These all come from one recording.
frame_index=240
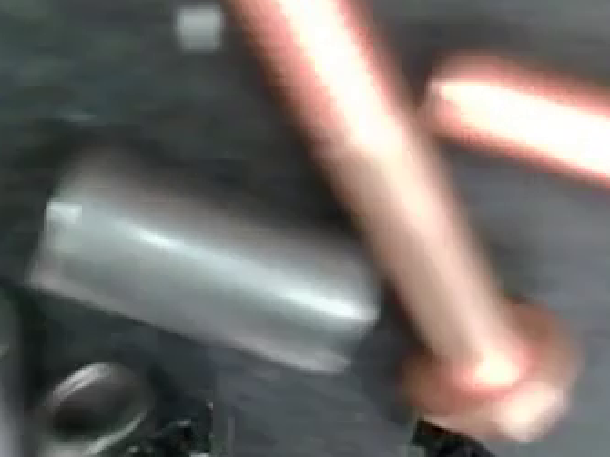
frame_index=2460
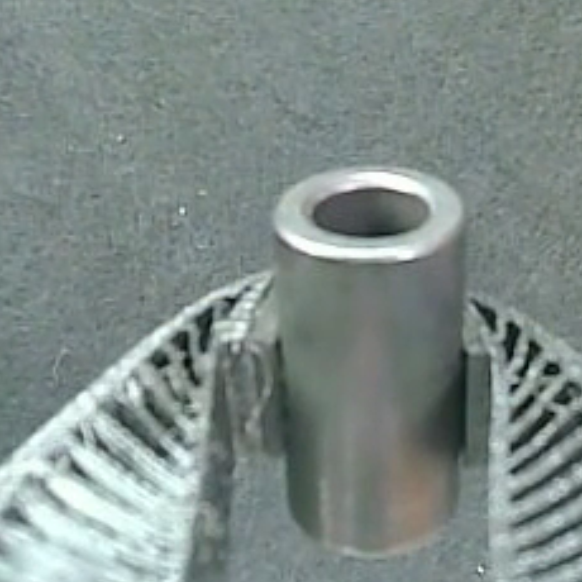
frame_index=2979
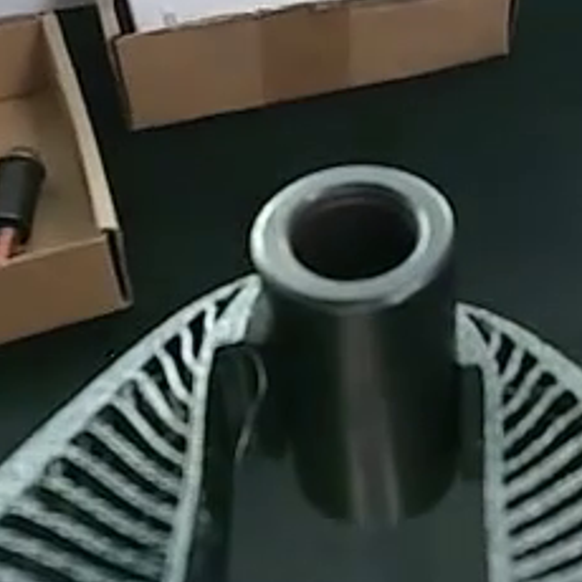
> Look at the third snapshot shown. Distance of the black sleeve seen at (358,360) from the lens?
11.4 centimeters
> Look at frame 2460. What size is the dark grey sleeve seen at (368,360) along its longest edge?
4.2 centimeters
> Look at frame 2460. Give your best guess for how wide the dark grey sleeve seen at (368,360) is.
2.0 centimeters
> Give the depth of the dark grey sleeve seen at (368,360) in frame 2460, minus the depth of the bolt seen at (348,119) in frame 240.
3.1 centimeters
